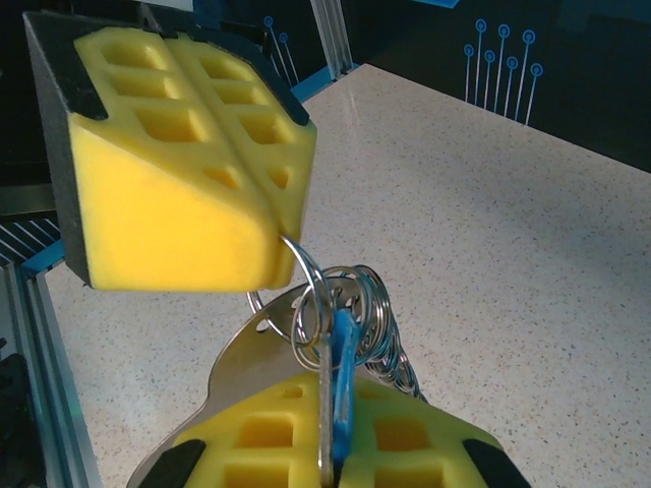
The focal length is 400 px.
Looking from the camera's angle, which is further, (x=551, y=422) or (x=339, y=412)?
(x=551, y=422)

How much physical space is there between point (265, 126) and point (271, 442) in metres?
0.06

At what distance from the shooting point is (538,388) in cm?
36.7

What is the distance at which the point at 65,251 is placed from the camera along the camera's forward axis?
0.289 feet

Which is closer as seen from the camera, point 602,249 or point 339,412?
point 339,412

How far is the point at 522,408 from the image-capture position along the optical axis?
360 mm

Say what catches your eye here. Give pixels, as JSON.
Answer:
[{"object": "keyring", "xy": [309, 273]}, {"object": "key", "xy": [344, 372]}]

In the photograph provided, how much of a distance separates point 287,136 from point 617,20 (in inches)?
19.86

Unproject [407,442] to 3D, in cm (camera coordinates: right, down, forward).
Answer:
(1.5, 3.5, 7.2)

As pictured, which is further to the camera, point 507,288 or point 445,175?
point 445,175

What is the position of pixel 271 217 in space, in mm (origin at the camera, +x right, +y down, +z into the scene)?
(-10, -5, 68)

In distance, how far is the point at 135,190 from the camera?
65 mm

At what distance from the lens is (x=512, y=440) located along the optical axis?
347mm

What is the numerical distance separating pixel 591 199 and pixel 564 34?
19.9 cm

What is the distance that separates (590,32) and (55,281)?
2.640 ft

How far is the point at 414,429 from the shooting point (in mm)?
69

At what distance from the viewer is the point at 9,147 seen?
0.10 metres

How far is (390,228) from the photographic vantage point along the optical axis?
0.53m
